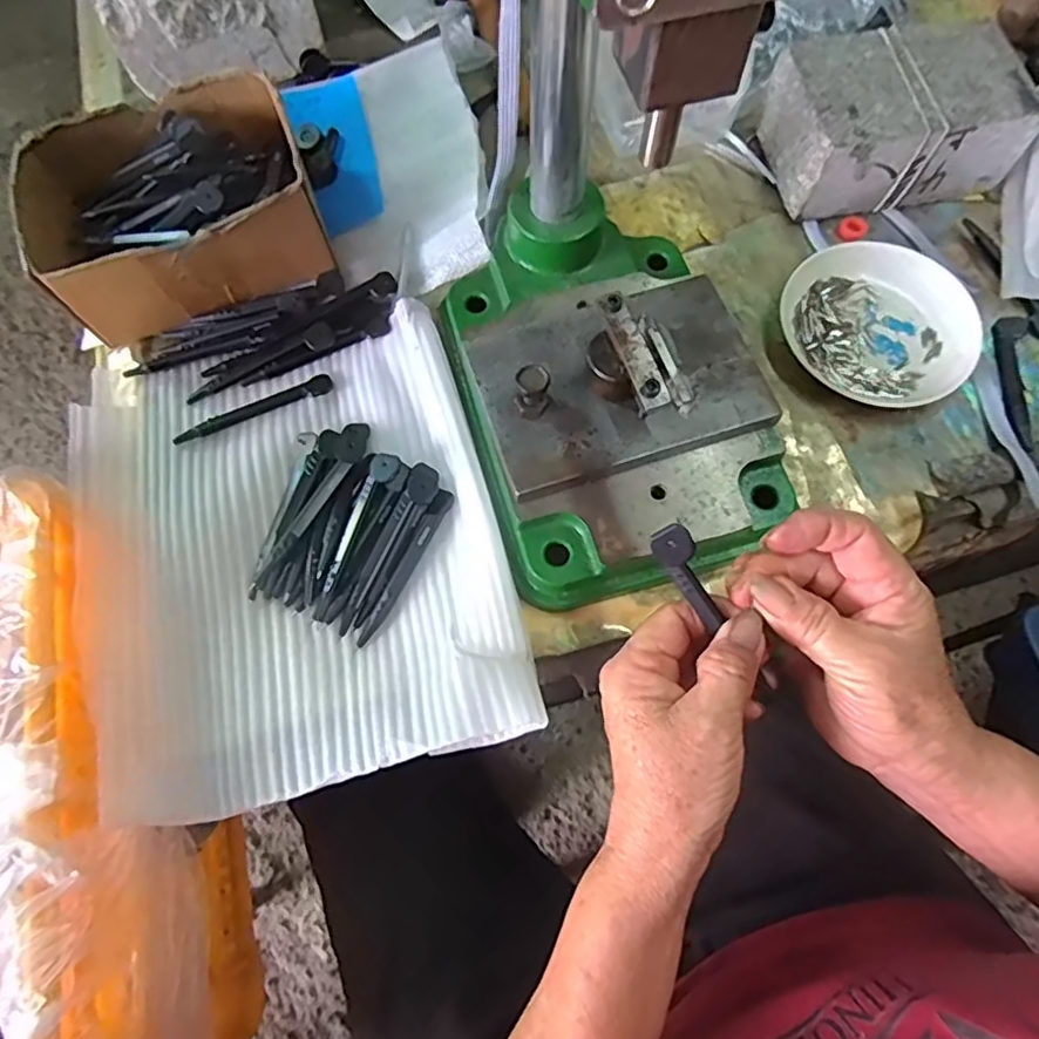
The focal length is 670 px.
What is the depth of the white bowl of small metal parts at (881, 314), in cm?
42.7
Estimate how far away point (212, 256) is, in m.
0.393
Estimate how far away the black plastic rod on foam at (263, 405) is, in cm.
41.6
